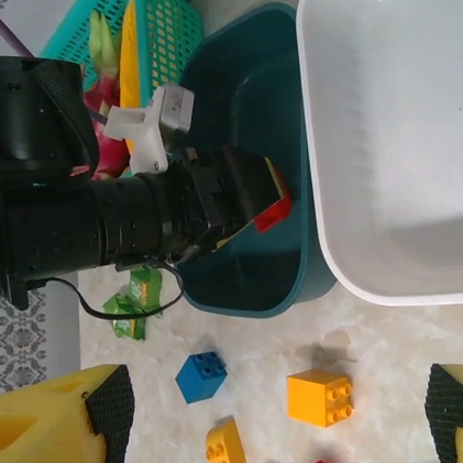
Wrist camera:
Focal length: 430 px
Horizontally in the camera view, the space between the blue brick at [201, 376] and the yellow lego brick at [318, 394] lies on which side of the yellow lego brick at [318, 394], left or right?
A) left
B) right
A)
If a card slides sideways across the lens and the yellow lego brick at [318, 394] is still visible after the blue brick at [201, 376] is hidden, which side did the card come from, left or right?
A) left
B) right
A)
